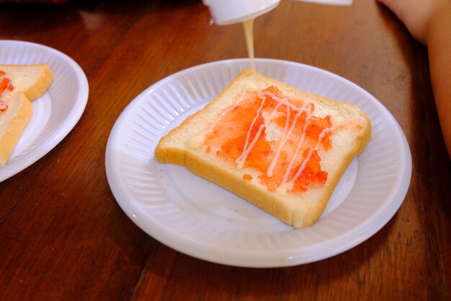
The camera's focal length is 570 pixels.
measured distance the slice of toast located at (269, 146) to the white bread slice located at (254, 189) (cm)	3.5
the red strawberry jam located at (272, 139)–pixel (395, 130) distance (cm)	8.3
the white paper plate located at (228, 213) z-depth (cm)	35.2
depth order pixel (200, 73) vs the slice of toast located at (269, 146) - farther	pixel (200, 73)
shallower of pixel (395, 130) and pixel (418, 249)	pixel (418, 249)
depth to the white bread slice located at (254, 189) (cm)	35.2
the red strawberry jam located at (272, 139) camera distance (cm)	38.0
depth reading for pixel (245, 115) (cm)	39.5
